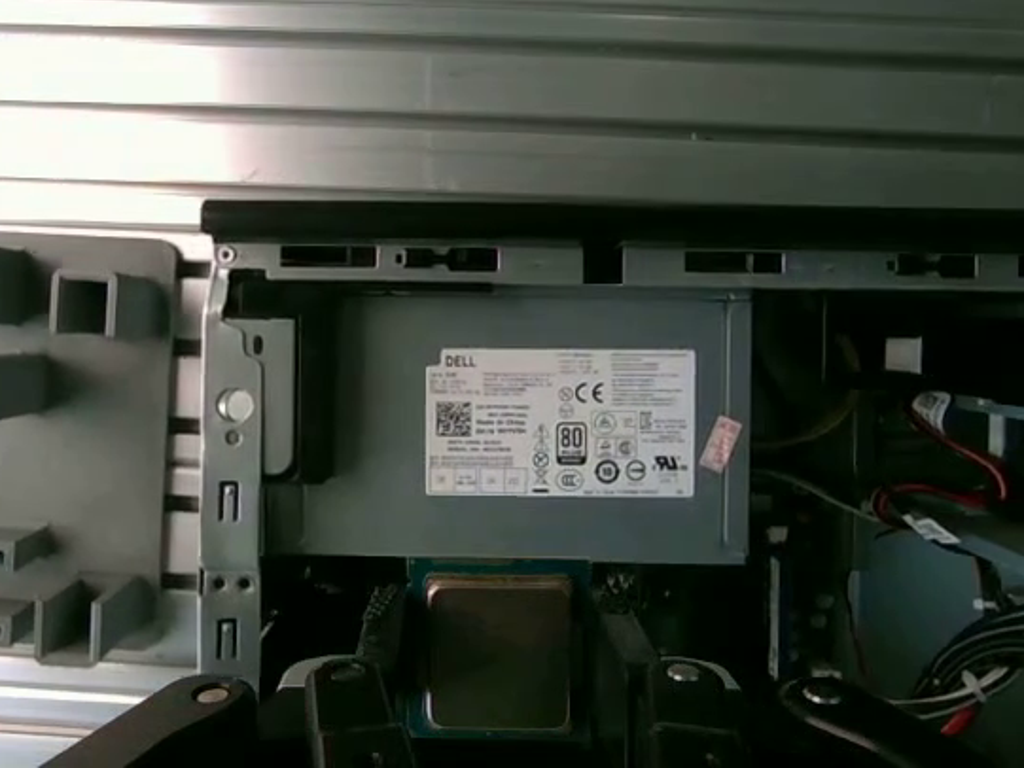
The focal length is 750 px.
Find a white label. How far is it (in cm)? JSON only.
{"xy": [525, 422], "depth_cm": 21.7}
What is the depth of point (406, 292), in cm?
21.8
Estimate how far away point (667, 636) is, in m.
0.356
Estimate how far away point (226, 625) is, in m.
0.206
